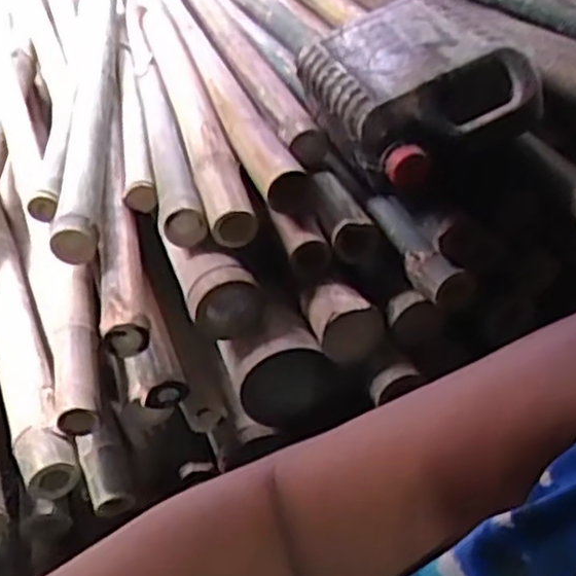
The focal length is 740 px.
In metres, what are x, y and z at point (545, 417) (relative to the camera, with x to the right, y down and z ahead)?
(0.104, 0.052, 0.300)

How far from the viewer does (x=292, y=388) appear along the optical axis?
29.81 inches

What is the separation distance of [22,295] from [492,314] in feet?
2.087

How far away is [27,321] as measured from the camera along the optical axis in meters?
0.994

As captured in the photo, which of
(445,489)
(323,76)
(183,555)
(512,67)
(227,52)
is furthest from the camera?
(227,52)

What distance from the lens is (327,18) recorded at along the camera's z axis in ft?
3.755

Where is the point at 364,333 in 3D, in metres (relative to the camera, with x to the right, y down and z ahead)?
(0.077, 0.046, 0.746)

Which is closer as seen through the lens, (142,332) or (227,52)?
(142,332)

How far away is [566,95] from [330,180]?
0.251m

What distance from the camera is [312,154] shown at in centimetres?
85.4

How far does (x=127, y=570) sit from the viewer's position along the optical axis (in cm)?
38.0

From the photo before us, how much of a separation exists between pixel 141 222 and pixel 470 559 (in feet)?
2.283

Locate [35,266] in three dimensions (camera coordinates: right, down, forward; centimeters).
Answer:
(-38.6, -3.2, 111.7)

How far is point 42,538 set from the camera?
871mm

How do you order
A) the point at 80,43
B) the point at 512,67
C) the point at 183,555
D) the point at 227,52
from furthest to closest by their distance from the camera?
the point at 80,43
the point at 227,52
the point at 512,67
the point at 183,555

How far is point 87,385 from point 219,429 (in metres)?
0.164

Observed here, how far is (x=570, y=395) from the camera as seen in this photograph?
0.973ft

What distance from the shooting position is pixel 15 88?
126.3cm

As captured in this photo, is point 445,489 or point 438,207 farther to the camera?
point 438,207

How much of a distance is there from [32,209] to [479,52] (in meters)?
0.528

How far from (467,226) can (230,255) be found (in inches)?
9.37

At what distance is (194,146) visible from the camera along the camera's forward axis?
851mm

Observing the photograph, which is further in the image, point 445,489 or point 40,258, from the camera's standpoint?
point 40,258
